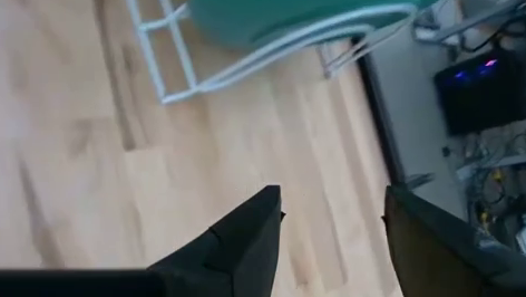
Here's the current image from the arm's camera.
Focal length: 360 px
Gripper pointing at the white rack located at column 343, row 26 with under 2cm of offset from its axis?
No.

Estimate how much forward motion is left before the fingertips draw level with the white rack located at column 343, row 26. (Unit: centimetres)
19.1cm.

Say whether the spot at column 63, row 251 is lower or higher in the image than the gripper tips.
Lower.

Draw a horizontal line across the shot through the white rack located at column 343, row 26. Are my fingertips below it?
Yes.

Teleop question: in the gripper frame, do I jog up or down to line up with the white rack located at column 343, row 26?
Up.

